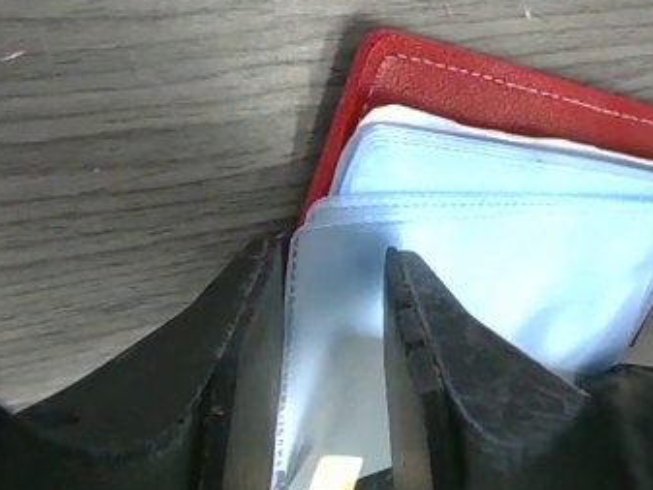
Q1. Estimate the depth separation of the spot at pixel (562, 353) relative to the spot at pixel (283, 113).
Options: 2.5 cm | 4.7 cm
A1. 4.7 cm

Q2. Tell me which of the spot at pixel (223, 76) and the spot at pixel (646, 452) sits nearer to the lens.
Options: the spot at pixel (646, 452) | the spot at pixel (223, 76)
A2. the spot at pixel (646, 452)

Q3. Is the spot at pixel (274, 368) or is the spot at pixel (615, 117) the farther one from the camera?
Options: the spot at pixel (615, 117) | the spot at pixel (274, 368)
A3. the spot at pixel (615, 117)

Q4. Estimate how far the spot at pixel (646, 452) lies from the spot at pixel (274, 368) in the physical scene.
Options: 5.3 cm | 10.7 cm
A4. 10.7 cm

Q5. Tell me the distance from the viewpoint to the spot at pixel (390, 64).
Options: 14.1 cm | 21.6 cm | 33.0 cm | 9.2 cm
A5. 14.1 cm

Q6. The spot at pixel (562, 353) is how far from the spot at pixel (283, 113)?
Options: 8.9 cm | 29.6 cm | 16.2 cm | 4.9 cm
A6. 8.9 cm

